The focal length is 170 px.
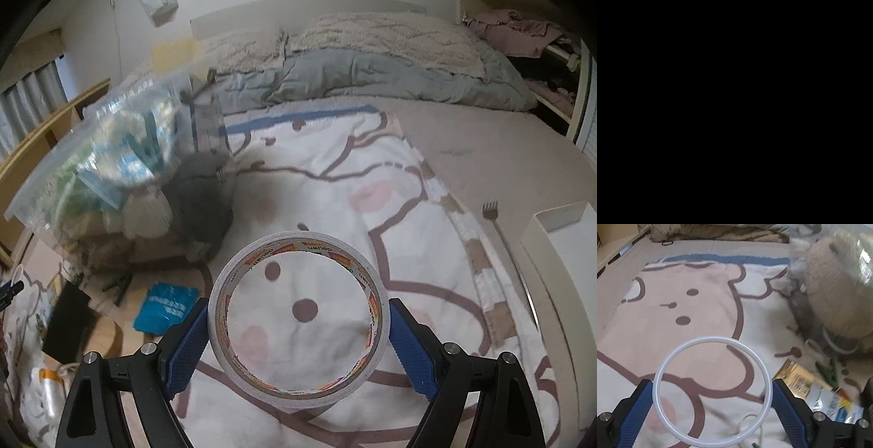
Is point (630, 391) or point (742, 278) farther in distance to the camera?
point (742, 278)

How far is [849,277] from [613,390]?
0.307m

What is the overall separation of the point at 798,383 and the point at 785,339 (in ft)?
0.312

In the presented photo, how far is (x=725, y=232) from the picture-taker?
1.948 ft

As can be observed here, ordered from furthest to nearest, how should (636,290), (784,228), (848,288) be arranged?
(784,228) > (636,290) > (848,288)

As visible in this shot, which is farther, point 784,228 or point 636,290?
point 784,228

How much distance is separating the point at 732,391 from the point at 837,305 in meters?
0.173

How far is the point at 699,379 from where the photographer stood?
0.204 metres

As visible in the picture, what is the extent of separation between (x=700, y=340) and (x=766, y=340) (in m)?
0.152

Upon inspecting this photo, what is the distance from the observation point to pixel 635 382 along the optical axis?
18.1cm

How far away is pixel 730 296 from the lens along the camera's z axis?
1.075ft

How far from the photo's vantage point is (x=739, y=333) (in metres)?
0.270

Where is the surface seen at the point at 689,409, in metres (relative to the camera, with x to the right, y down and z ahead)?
(-0.049, 0.083, 0.175)

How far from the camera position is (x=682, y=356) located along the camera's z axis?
8.78 inches

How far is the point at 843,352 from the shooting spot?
23.0 centimetres

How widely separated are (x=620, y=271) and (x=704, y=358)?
1.336 feet

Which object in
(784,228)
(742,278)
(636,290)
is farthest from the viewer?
(784,228)

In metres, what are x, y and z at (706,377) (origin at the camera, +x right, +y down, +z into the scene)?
(-0.035, 0.052, 0.207)

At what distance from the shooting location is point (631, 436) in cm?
6.4

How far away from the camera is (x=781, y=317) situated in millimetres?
300

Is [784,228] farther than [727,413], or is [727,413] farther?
[784,228]

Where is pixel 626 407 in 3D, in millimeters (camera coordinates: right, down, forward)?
(-56, 39, 72)

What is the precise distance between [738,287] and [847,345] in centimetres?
23.5
